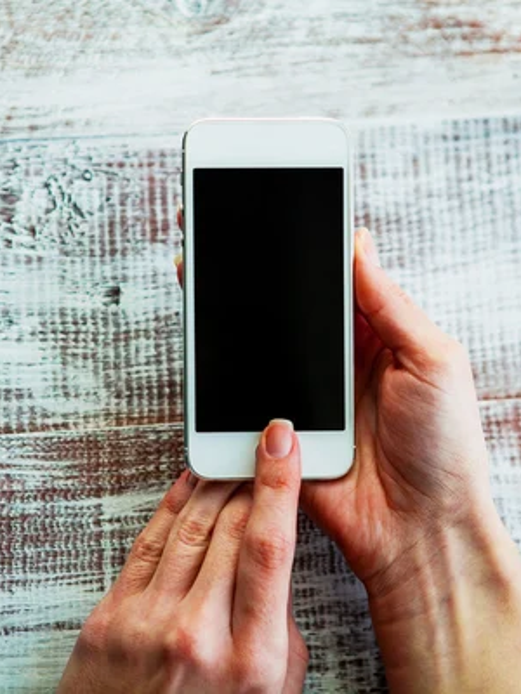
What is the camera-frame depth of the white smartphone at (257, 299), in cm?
49.7
